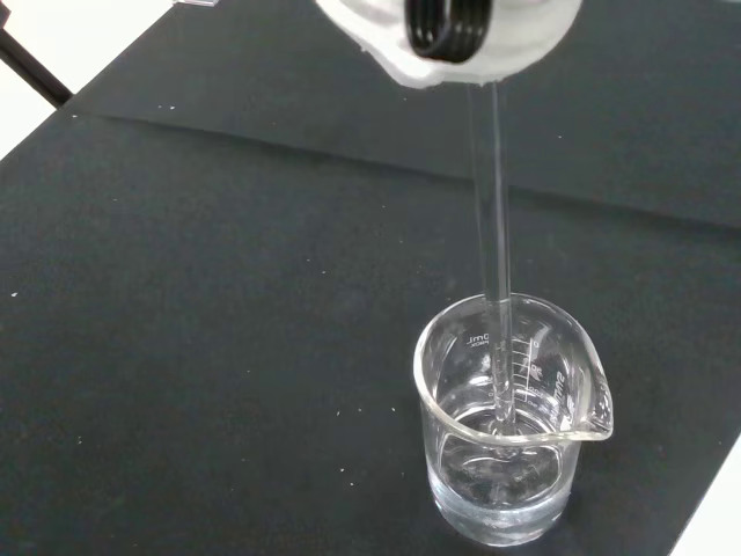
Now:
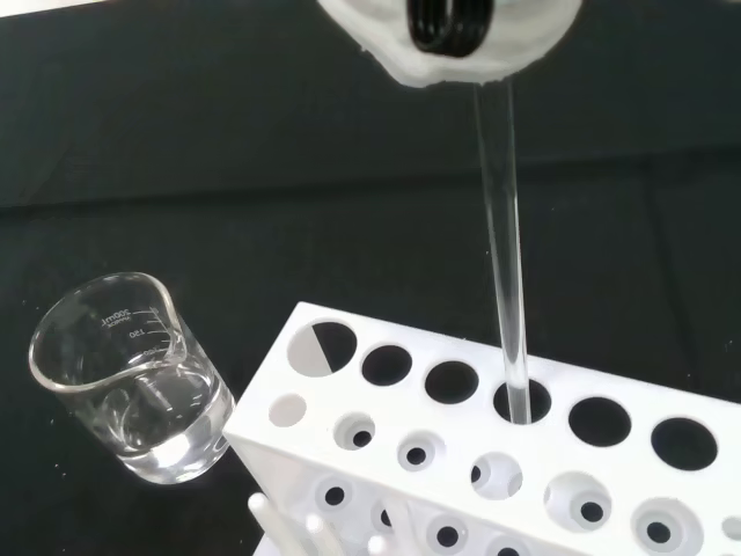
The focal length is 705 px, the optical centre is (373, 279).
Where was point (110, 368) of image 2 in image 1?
[452, 389]
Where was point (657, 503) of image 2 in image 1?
out of view
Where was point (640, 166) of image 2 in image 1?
out of view
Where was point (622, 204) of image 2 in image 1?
out of view
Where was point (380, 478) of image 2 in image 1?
out of view
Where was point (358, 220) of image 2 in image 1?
[717, 275]
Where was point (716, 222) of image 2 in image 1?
out of view
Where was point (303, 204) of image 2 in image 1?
[644, 235]
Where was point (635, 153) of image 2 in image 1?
out of view
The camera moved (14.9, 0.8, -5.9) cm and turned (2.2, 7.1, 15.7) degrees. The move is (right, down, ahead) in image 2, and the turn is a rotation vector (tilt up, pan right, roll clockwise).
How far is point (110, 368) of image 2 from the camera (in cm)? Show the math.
Match in image 1: (452, 389)
Lens distortion: small
Corrected for the turn = (452, 389) rotated by (-2.2, -7.1, -15.7) degrees = (396, 402)
Parallax in x = 396 − 110 = 286 px
Pixels from centre = 396 − 373 = 23 px
Depth = (focal length × move right − pixels from centre × move ahead) ÷ parallax = (705 × 14.9 − 23 × (-5.9)) ÷ 286 = (10504.5 − (-135.7)) ÷ 286 = 10640.2 ÷ 286 = 37.2 cm
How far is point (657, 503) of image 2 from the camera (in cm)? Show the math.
Match in image 1: out of view, so can't triangulate
Depth by eye ≈ 24.4 cm
